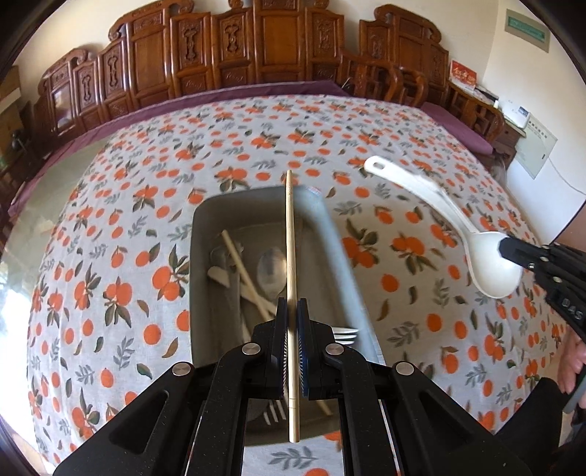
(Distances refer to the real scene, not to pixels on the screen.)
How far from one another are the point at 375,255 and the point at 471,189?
31.2cm

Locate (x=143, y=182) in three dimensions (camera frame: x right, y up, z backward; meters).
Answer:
(-0.247, 0.110, -0.301)

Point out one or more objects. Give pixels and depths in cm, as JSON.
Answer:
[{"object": "metal spoon", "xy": [272, 269], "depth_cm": 20.8}, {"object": "metal tray", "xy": [332, 234], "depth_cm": 19.4}, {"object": "single wooden chopstick", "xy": [290, 234], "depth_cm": 15.4}]

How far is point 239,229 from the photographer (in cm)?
24.7

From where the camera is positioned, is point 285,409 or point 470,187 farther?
point 470,187

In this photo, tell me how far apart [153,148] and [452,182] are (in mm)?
597

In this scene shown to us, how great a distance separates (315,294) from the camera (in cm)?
21.1

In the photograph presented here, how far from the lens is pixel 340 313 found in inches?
7.80

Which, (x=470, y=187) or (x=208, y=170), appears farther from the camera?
(x=470, y=187)

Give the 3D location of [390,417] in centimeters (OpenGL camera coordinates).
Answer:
(3.1, -5.4, -5.2)

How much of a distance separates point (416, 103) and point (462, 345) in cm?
87.0

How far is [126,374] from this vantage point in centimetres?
15.0

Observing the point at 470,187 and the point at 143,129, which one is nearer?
the point at 470,187

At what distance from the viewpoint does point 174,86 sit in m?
0.840

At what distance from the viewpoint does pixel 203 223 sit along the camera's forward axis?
8.07 inches

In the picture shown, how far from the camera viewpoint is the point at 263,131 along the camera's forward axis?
0.387 metres

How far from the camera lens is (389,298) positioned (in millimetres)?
211

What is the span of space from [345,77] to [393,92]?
476mm
